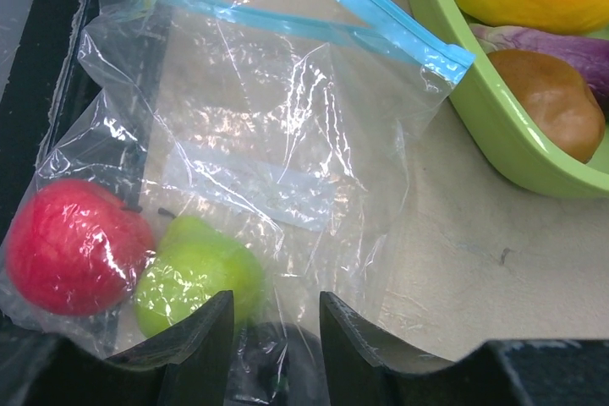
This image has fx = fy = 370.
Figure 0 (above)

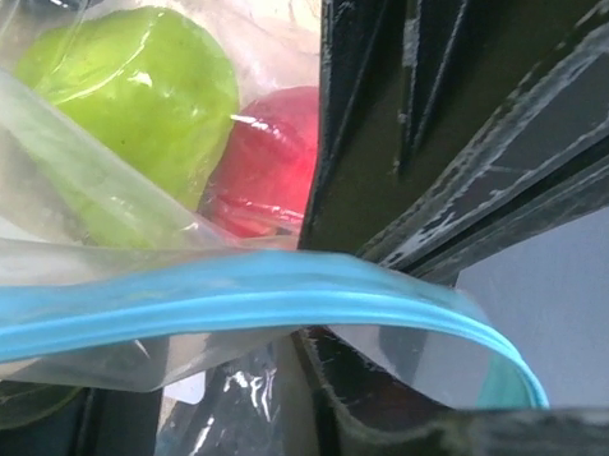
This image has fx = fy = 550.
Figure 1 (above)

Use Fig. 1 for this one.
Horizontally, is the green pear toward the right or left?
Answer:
left
